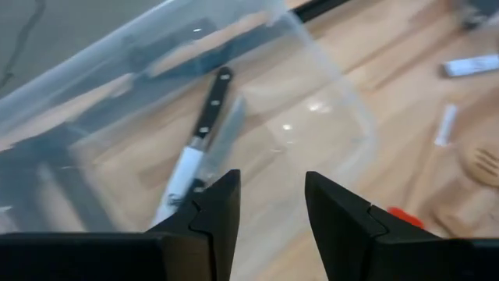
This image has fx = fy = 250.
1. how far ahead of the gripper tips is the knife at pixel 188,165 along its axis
6.8 inches
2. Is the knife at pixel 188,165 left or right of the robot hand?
left
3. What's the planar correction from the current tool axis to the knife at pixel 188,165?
left by 3.3 inches / down by 2.7 inches
